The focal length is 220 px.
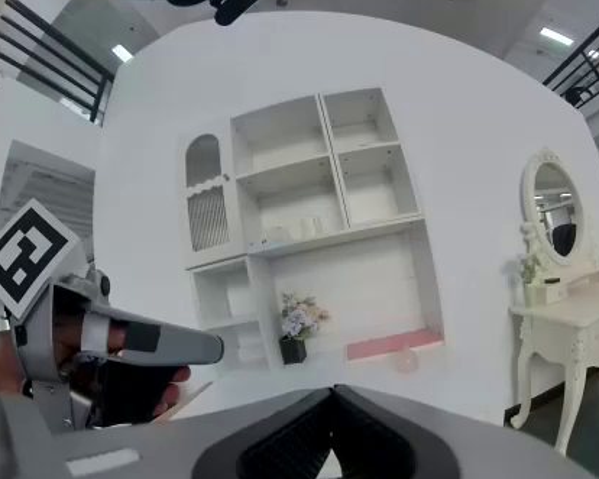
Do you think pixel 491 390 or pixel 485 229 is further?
pixel 485 229

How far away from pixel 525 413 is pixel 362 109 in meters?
2.02

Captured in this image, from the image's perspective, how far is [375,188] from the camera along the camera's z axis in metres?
1.09

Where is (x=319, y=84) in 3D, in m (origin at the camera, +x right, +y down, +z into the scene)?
(0.087, -0.954, 1.252)

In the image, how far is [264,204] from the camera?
1186 millimetres

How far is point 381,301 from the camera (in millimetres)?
993

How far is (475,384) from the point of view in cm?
37.8

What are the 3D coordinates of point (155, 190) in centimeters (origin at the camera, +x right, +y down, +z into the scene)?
(-91.7, -33.6, 133.4)

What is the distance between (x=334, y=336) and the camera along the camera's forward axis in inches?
39.83

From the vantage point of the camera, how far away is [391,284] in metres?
1.00

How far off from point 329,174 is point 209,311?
2.802ft

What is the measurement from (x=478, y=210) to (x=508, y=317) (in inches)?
25.41

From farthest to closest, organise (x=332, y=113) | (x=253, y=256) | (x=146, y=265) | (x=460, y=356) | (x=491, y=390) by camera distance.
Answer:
(x=146, y=265), (x=332, y=113), (x=253, y=256), (x=460, y=356), (x=491, y=390)

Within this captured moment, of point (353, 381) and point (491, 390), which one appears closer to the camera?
point (491, 390)

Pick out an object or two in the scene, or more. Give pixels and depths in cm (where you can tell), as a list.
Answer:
- small container [405, 359]: 56.9 cm
- oval mirror [553, 212]

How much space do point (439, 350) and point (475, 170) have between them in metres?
1.03

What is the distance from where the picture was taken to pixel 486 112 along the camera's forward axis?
3.460 ft

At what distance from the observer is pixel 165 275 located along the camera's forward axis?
1.23 metres
